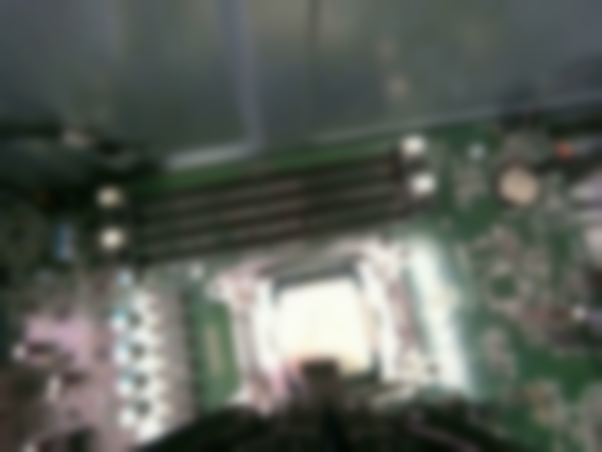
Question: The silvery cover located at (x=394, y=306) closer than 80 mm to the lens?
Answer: No.

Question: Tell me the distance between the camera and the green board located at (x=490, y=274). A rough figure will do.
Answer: The green board located at (x=490, y=274) lies at roughly 187 mm from the camera.

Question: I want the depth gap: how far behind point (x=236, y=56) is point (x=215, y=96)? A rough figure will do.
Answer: Point (x=215, y=96) sits deeper in the scene than point (x=236, y=56), by 20 mm.

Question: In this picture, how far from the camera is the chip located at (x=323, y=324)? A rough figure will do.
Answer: Judging by eye, the chip located at (x=323, y=324) is 171 mm from the camera.

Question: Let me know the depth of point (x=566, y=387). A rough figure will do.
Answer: From the lens, point (x=566, y=387) is about 176 mm away.

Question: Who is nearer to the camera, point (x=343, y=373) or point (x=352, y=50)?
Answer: For point (x=343, y=373) versus point (x=352, y=50), closer to the camera is point (x=352, y=50).

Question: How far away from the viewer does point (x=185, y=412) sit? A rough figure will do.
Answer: Along the camera's viewing axis, point (x=185, y=412) is 164 mm out.

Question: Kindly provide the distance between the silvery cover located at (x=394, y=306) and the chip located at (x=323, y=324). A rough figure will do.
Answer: A string stretched from the silvery cover located at (x=394, y=306) to the chip located at (x=323, y=324) would measure 35 mm.

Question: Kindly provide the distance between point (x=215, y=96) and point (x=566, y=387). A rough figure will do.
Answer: Measured point to point, point (x=215, y=96) and point (x=566, y=387) are 206 mm apart.

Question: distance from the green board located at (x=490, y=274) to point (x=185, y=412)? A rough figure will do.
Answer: From the green board located at (x=490, y=274) to point (x=185, y=412) it is 159 mm.

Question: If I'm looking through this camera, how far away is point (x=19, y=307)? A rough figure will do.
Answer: Point (x=19, y=307) lies at roughly 176 mm from the camera.

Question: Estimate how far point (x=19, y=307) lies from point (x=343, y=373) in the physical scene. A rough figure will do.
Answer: Going straight from point (x=343, y=373) to point (x=19, y=307) covers 156 mm.

